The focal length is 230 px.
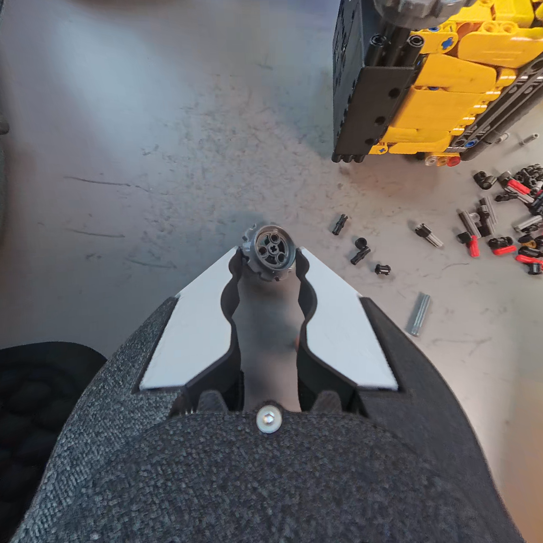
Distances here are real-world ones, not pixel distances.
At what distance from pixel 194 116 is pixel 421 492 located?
22.2 cm

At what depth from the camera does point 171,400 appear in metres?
0.058

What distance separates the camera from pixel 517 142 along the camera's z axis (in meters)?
0.197

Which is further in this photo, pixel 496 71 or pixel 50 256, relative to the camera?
pixel 50 256

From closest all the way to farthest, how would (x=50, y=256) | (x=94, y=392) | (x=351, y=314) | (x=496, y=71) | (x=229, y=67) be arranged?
(x=94, y=392) < (x=351, y=314) < (x=496, y=71) < (x=50, y=256) < (x=229, y=67)

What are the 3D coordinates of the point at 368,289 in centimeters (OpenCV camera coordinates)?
(6.9, 1.3, 16.3)

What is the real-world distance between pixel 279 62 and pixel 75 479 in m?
0.261

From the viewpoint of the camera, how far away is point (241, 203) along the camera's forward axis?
164mm

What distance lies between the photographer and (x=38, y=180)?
0.153m

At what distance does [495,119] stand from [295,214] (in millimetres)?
132

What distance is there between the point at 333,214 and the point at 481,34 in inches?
4.06

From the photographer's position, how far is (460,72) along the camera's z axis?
0.112m

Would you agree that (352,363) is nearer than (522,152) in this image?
Yes

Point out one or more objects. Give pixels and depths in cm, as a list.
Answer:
- loose grey wheel (270, 252): 14.2 cm
- tabletop (147, 147): 16.5 cm

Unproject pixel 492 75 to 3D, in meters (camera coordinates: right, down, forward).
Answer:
(0.109, -0.097, 0.112)

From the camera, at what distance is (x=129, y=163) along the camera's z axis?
0.161m

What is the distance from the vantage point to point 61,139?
0.522 feet

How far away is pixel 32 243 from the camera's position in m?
0.146
